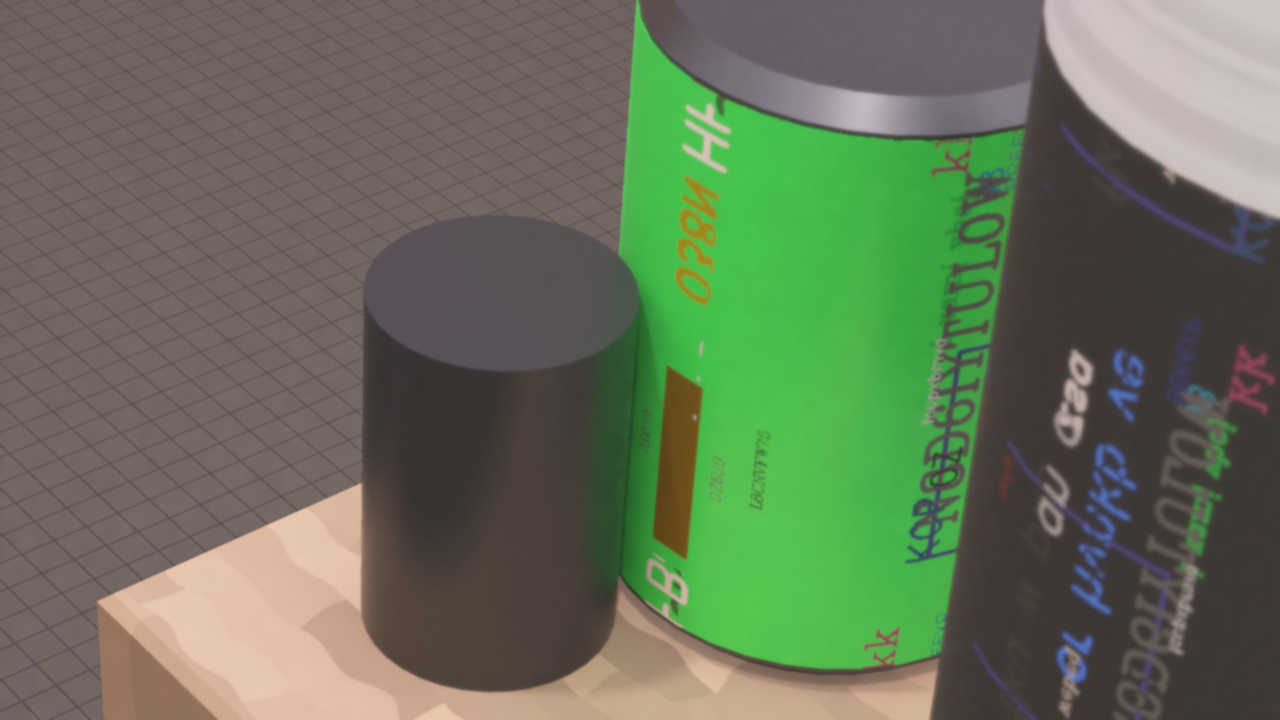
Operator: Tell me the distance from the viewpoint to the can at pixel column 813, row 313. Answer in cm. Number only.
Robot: 44.2
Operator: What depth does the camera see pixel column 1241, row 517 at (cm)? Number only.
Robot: 34.0
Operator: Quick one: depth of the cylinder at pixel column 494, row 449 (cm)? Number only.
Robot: 45.1
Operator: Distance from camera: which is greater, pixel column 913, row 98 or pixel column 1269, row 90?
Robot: pixel column 913, row 98
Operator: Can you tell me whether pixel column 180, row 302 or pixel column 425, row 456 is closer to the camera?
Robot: pixel column 425, row 456
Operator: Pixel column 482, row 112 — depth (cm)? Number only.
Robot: 222.9
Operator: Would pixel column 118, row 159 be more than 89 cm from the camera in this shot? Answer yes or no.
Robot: Yes
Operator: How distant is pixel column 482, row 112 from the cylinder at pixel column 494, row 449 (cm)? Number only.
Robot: 179.2
